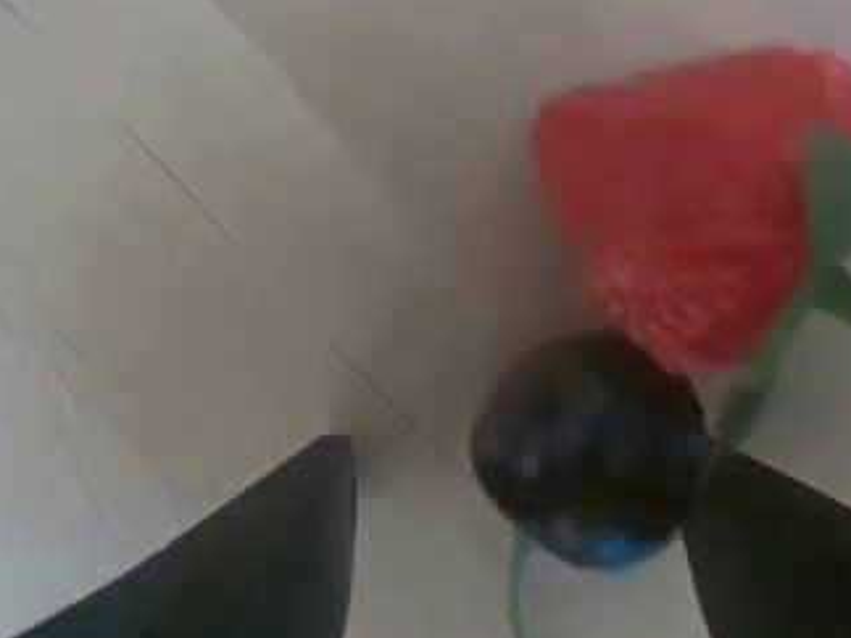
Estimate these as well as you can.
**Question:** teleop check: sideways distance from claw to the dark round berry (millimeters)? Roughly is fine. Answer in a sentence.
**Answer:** The horizontal offset in the image from the tool tip to the dark round berry is 4 millimetres right.

